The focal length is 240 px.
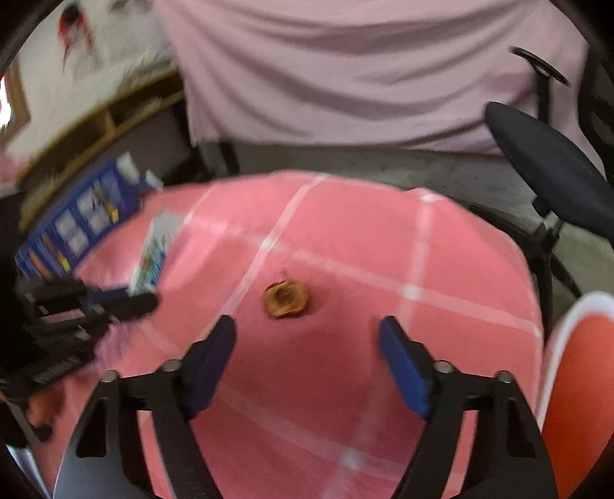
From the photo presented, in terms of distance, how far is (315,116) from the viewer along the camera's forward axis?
783 millimetres

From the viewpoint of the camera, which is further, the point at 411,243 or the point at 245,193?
the point at 245,193

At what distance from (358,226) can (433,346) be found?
100 mm

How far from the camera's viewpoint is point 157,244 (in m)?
0.162

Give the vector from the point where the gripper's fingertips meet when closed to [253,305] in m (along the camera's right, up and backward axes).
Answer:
(-0.033, 0.006, -0.012)

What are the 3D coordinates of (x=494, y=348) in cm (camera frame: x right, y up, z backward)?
(10.9, -5.3, -9.5)

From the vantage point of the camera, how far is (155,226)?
0.162 metres

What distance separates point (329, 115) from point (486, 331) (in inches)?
34.22

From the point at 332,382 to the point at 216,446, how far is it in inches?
2.68

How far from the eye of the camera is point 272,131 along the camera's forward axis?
2.899 ft

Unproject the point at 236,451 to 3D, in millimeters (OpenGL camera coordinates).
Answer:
(-32, -92, -79)

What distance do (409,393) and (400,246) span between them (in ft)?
0.346

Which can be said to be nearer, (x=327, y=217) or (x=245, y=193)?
(x=327, y=217)

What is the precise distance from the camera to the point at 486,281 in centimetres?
12.4

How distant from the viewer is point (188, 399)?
6.1 cm

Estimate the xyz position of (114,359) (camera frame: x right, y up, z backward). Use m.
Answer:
(-0.133, -0.072, -0.112)

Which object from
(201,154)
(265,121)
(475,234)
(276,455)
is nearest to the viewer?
(276,455)

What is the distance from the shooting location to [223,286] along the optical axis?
15.4 cm

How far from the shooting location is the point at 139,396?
53 millimetres

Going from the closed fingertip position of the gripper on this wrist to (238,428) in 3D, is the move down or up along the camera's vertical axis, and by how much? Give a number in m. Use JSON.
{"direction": "down", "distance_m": 0.047}

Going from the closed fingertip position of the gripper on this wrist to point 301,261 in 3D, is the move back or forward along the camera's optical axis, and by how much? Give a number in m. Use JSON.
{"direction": "forward", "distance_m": 0.029}

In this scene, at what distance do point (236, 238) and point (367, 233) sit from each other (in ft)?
0.329

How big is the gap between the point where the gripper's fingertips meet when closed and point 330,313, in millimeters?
14

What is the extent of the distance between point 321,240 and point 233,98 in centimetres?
97.1

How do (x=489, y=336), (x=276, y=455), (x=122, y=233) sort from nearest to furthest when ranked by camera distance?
(x=276, y=455) < (x=489, y=336) < (x=122, y=233)

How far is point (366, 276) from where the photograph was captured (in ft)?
0.469

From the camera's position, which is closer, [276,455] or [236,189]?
[276,455]
